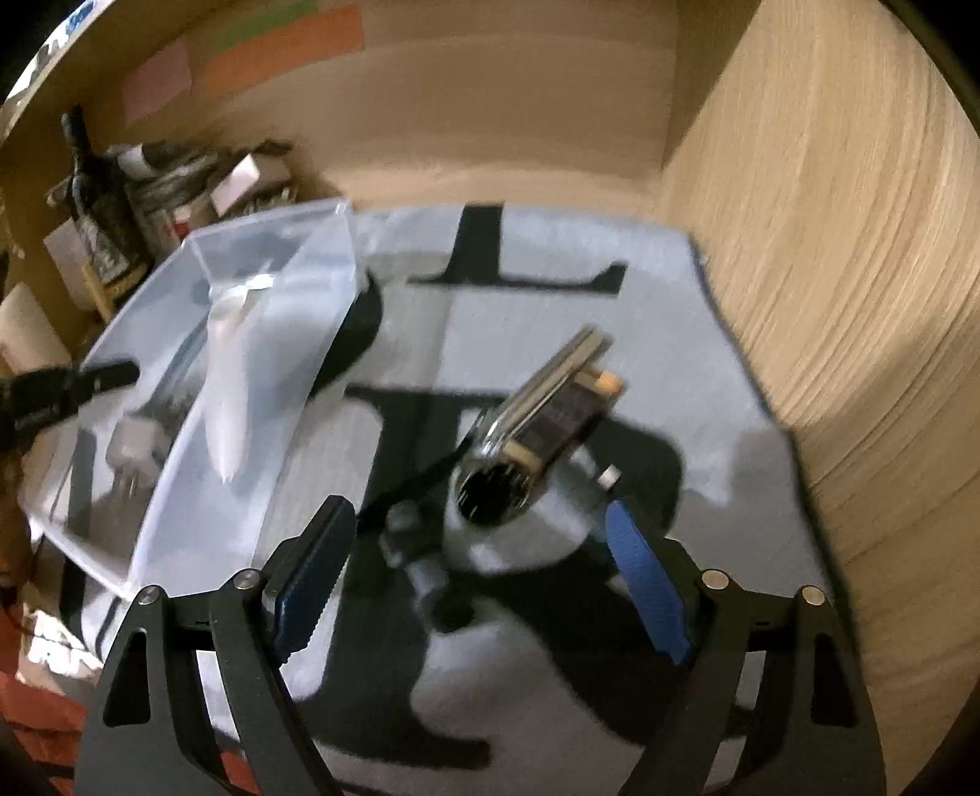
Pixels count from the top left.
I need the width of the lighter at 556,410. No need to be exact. approx. 4 cm
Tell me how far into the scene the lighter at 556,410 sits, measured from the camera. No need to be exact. approx. 19 cm
